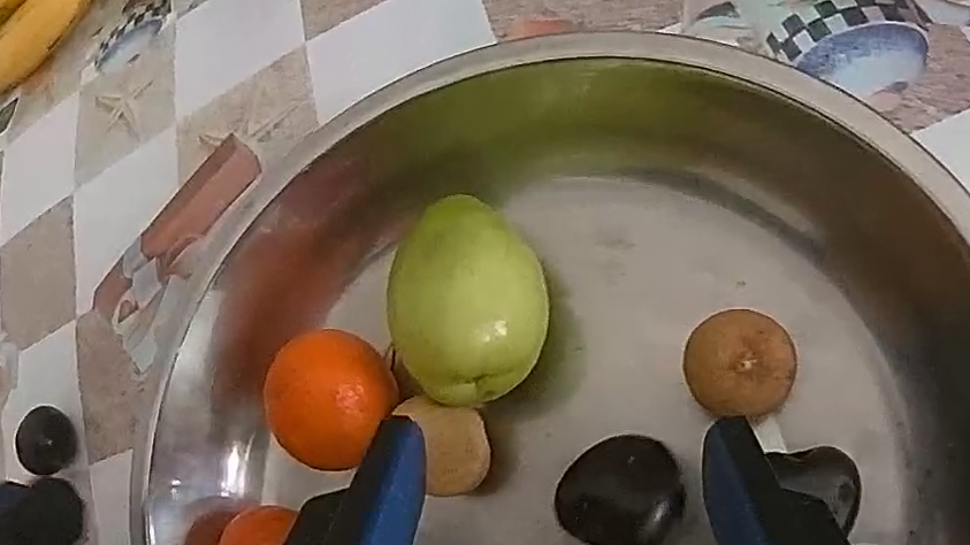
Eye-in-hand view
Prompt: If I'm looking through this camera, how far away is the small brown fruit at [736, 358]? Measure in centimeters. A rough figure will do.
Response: Close to 14 centimeters.

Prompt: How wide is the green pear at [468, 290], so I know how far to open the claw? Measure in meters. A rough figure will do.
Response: It measures about 0.04 meters.

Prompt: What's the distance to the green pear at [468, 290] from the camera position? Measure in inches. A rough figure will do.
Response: It's about 6 inches away.

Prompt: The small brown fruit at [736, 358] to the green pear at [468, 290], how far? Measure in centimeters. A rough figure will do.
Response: About 6 centimeters apart.

